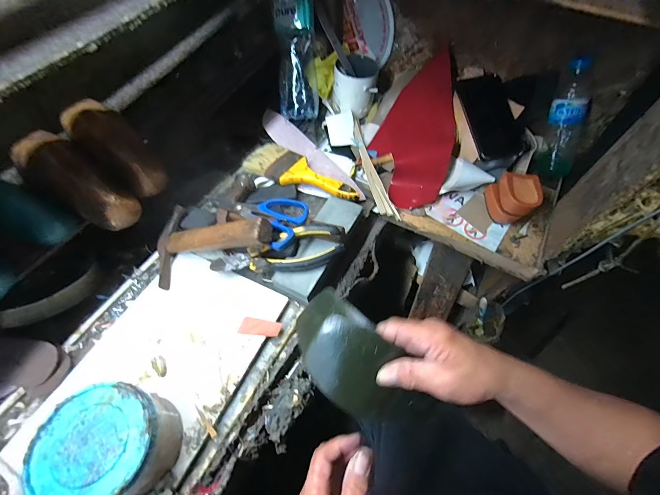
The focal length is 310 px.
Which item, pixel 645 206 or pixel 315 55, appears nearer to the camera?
pixel 645 206

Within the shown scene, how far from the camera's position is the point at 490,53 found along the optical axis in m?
0.56

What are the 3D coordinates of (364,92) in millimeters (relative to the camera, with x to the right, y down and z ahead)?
(67, -301, 607)

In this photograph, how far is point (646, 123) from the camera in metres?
0.38

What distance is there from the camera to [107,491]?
27.3 cm

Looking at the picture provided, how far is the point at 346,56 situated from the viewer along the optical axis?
62.8 cm

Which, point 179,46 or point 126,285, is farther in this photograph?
point 179,46

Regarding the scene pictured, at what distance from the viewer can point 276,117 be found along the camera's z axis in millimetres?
632

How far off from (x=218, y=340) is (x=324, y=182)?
0.940ft

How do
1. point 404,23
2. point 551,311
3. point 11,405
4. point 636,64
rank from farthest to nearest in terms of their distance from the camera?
point 551,311, point 404,23, point 636,64, point 11,405

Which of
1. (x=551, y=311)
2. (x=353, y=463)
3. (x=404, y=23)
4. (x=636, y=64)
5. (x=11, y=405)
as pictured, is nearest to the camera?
(x=353, y=463)

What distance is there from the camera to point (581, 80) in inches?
19.93

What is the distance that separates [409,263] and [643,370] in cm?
101.0

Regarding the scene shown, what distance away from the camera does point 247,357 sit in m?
0.41

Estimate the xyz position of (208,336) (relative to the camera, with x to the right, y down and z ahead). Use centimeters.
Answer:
(-16.1, 11.8, 42.1)

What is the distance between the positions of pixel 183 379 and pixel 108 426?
98mm

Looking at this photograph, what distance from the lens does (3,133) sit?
48.1cm

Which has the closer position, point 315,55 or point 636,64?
point 636,64

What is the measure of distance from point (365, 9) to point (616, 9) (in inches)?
17.45

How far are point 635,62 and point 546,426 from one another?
0.52 metres

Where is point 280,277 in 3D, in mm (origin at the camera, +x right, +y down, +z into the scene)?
(-70, 42, 442)

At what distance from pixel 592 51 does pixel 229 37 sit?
627 millimetres

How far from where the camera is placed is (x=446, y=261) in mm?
687
